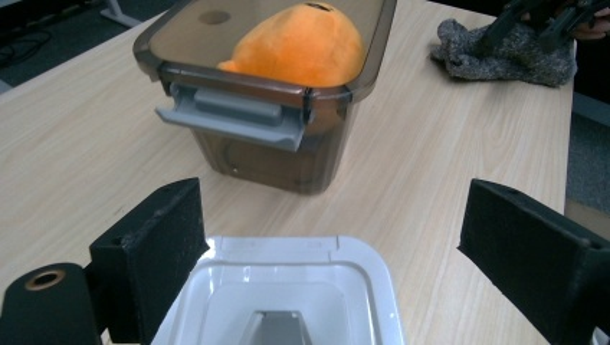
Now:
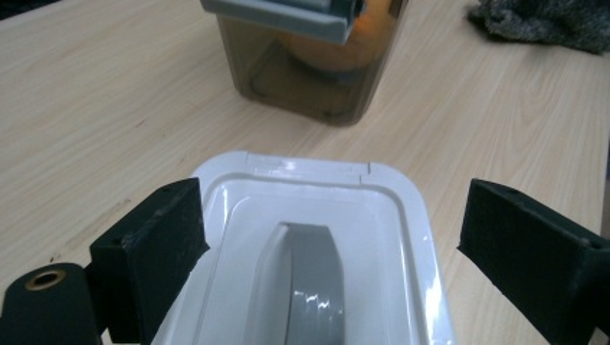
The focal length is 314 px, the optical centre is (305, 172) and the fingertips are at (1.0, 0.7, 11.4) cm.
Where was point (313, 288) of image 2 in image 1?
out of view
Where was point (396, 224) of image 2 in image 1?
[364, 302]
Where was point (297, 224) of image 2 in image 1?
[270, 312]
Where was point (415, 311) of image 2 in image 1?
out of view
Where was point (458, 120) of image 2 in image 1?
[423, 174]
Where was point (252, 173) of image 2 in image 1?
[226, 258]
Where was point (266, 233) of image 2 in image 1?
[243, 324]
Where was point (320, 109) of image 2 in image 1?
[290, 178]
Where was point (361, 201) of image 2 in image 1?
[331, 280]
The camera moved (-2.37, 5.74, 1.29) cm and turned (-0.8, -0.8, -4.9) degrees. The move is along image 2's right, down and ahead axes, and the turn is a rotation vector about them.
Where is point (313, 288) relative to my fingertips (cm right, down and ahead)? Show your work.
Same point in image 1: out of view, so can't triangulate
Depth by eye ≈ 14.6 cm
Right of the camera = (x - centre x) · depth / focal length = (313 - 305) · 14.6 / 314 = 0.4 cm
Down from the camera = (y - centre y) · depth / focal length = (288 - 172) · 14.6 / 314 = 5.4 cm
From the fingertips = (right, down, depth) - fingertips = (0.4, 5.4, 14.6) - (1.0, 0.7, 11.4) = (-0.6, 4.7, 3.2) cm
Between the fingers? no
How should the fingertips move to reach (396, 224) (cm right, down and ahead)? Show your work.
Same point in image 1: (364, 302)
Lens distortion: small
Without the rotation = (364, 302) rotated by (0.8, 0.8, 4.9) degrees = (357, 302)
Shift in y = 302 - 224 = 78 px
Pixels from centre = 302 - 172 = 130 px
Depth = (focal length · move down - pixels from centre · move ahead) / shift = (314 · 5.74 - 130 · 1.29) / 78 = (1802.36 - 167.7) / 78 = 1634.66 / 78 = 21.0 cm
Right of the camera = (x - centre x) · depth / focal length = (396 - 305) · 21.0 / 314 = 6.1 cm
Down from the camera = (y - centre y) · depth / focal length = (224 - 172) · 21.0 / 314 = 3.5 cm
From the fingertips = (right, down, depth) - fingertips = (6.1, 3.5, 21.0) - (1.0, 0.7, 11.4) = (5.1, 2.8, 9.6) cm
Between the fingers? no
